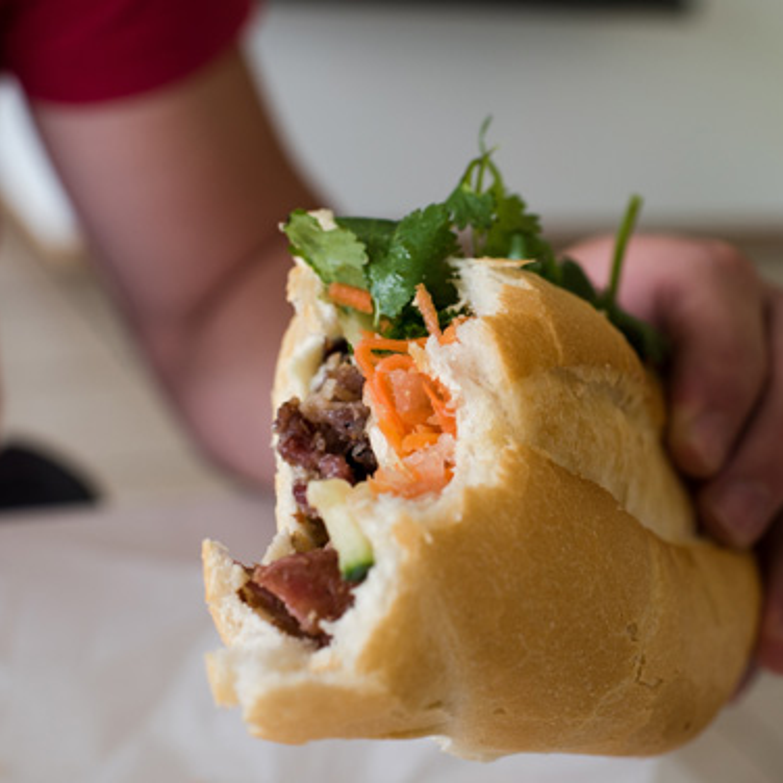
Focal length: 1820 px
Quick one: depth of the cilantro sprig at (446, 240) (centimeters)? Answer: Estimated at 35.1 centimetres.
If I'm looking through this camera, how far away is the cucumber slice (centimeters)? Answer: Approximately 31.1 centimetres.
Camera-to-banh mi sandwich at (475, 504) range (centimeters)? Answer: Approximately 31.9 centimetres.
Along the viewing direction, how far away is point (421, 632) (centimeters)? Answer: It's about 30.8 centimetres away.
How much further away from here is point (155, 642) than point (321, 419) (centimeters)? Answer: Looks like 14.7 centimetres.
Not the pixel distance, the real one: how far is point (421, 632) from the cucumber slice at (342, 527) (centimeters)? Answer: I get 2.2 centimetres.
Estimate depth: point (482, 442). Give it in centimeters. Answer: Maybe 32.8 centimetres.
Not the pixel distance, the real one: how far is the cilantro sprig at (446, 240) from the banh mi sandwich at (475, 504) (centimeters)? Answer: It's about 5.9 centimetres.
